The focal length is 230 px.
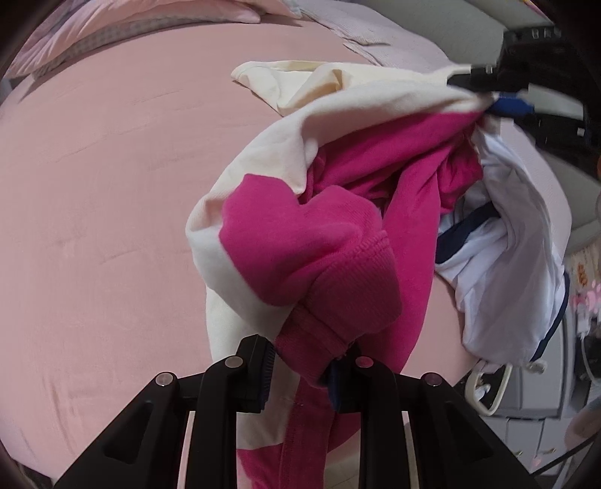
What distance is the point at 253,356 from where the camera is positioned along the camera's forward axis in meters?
0.079

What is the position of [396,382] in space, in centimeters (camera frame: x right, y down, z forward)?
(3.1, 4.0, 6.1)

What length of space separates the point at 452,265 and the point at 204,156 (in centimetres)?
24.3

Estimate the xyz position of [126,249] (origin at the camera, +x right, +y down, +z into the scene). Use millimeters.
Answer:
(-130, -5, 140)

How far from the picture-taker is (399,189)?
14.2 cm

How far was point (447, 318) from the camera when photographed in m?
0.177

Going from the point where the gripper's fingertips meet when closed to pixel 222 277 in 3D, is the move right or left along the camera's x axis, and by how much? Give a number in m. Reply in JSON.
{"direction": "left", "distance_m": 0.026}

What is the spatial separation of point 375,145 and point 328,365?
0.125 metres

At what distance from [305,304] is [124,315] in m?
0.137

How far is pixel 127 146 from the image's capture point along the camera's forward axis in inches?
6.56

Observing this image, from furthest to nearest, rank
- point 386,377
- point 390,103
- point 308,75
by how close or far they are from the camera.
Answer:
point 308,75
point 390,103
point 386,377

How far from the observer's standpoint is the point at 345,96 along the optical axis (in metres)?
0.103

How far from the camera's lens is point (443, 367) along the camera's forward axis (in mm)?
164

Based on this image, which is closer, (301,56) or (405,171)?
(405,171)

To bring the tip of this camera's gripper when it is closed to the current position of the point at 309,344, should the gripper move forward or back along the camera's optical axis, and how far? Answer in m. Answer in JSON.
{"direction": "back", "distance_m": 0.053}

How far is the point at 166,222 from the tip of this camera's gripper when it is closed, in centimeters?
12.0

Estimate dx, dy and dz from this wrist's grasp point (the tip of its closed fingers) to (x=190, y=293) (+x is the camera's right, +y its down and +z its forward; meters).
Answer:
(-0.073, -0.009, 0.012)

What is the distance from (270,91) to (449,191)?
21.6 centimetres

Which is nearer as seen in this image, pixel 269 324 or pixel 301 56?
pixel 269 324

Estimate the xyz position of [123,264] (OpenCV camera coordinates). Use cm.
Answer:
(-13.0, 0.6, 13.6)

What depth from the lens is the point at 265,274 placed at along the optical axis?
0.071 m

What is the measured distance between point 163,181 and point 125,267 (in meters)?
0.078

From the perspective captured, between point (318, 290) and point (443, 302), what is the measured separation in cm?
17.3

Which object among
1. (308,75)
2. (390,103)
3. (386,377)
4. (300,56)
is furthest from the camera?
(300,56)

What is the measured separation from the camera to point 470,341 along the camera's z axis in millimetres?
169

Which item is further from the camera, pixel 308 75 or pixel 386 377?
pixel 308 75

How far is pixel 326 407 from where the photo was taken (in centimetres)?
10.8
